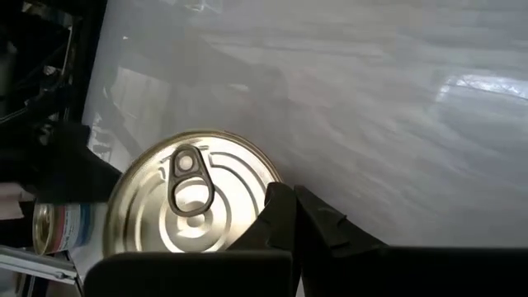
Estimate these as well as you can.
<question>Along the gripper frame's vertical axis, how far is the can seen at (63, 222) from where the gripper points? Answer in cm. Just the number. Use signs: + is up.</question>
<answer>-13.8</answer>
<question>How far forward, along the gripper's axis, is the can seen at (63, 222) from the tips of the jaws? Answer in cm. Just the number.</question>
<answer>16.7</answer>
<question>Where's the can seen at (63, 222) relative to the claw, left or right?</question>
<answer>left</answer>
